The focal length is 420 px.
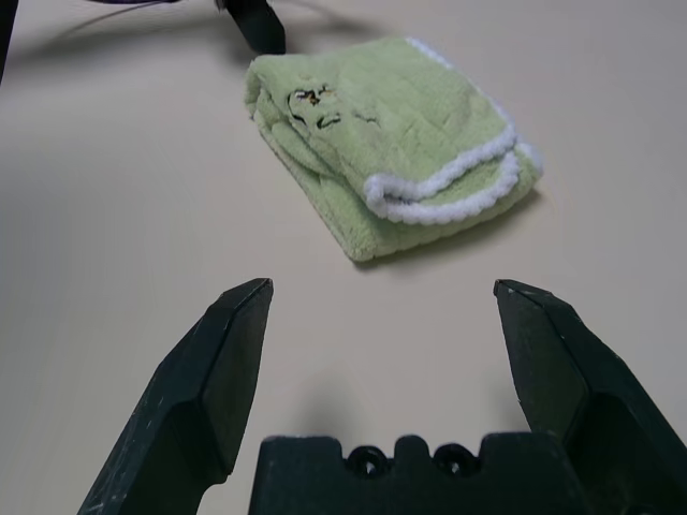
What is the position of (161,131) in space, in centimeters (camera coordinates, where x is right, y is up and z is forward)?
(-11.4, 8.2, 27.1)

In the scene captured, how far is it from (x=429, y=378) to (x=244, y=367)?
98mm

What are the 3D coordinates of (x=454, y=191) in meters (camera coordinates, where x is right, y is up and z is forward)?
(0.059, 0.034, 0.218)

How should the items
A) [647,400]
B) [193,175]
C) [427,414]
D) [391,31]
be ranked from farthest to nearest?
[391,31] → [193,175] → [427,414] → [647,400]

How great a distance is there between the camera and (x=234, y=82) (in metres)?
0.312

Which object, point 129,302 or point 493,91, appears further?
point 493,91

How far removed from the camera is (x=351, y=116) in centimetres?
22.0

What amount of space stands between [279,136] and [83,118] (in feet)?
0.444

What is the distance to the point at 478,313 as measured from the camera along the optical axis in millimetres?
196

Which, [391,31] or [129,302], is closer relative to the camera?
[129,302]

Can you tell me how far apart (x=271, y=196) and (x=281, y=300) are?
0.228ft

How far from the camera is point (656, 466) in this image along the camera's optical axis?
0.067 meters

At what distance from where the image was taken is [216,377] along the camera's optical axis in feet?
0.278

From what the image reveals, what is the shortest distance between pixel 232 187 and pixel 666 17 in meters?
0.488

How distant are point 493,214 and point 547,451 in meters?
0.182

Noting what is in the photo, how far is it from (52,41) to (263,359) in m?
0.340

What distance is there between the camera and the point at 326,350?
7.14 inches

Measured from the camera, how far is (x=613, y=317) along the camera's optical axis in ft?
0.652

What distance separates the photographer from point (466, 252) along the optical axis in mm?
219

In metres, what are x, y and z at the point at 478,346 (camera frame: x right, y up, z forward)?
(0.061, -0.039, 0.186)

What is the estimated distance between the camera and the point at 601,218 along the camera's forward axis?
24.1cm

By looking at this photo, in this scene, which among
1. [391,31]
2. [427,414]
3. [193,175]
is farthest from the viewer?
[391,31]

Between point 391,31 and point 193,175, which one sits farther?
point 391,31
